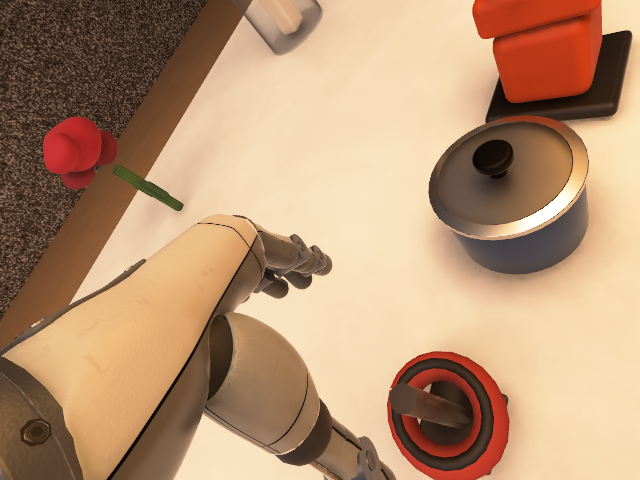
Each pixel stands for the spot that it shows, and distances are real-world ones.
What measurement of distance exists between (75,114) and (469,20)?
5.124 metres

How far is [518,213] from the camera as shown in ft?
1.019

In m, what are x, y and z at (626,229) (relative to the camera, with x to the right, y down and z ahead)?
(0.297, -0.010, 0.343)

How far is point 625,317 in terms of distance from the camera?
0.314 meters

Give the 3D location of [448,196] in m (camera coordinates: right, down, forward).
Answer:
(0.131, -0.044, 0.360)

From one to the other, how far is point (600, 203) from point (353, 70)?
551mm

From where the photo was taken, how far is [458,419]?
11.97 inches

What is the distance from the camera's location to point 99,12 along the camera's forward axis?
4.431 metres

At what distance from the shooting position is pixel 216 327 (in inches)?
3.75

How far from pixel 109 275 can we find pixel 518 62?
1.068 meters

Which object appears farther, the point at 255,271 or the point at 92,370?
the point at 255,271

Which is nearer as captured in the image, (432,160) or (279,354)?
(279,354)

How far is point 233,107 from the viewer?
1040mm

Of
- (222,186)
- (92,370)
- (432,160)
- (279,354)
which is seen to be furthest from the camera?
(222,186)

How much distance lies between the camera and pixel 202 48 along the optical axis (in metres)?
4.354

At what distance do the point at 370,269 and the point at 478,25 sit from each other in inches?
12.28

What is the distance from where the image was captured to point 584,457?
0.289 m

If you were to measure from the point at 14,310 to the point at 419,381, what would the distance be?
5.076 m

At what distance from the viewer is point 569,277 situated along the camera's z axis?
1.156 ft

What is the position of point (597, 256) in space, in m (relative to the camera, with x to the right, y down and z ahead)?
(0.272, 0.016, 0.347)

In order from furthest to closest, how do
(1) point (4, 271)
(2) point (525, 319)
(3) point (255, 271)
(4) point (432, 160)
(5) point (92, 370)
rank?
(1) point (4, 271) > (4) point (432, 160) > (2) point (525, 319) > (3) point (255, 271) > (5) point (92, 370)

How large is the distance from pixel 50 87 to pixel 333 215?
5.107 m

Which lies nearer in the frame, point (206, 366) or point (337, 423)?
point (206, 366)
